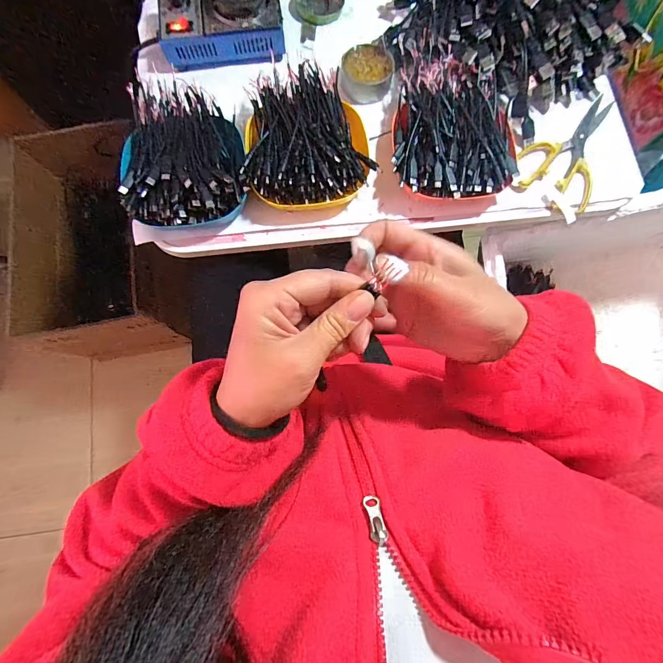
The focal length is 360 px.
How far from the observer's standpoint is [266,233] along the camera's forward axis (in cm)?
41.3

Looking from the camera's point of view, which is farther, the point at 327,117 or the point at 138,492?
the point at 327,117

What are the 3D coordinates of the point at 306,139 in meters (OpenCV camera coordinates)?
(-0.026, -0.201, 0.372)

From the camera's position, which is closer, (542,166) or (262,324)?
(262,324)

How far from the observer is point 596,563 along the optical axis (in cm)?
17.8

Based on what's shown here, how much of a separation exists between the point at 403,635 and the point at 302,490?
0.09m

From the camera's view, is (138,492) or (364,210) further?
(364,210)

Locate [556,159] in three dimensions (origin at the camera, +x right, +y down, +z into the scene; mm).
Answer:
(276, -210, 435)

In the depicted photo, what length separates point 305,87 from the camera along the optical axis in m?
0.40

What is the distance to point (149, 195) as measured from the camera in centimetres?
36.1

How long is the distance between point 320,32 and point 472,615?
621 mm

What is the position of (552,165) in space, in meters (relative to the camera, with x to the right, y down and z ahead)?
(0.270, -0.203, 0.435)

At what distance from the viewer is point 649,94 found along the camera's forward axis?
0.72 m

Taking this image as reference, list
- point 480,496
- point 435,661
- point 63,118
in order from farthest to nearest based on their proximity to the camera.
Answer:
point 63,118
point 480,496
point 435,661

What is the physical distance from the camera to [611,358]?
24.90 inches

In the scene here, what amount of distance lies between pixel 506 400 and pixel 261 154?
1.101 feet

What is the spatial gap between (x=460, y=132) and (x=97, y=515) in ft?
1.60

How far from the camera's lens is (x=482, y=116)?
15.63 inches

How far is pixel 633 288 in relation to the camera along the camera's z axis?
0.63 metres

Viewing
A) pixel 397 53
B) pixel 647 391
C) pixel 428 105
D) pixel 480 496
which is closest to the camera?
pixel 480 496

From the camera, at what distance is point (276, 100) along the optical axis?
397 mm

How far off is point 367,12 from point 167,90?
300mm
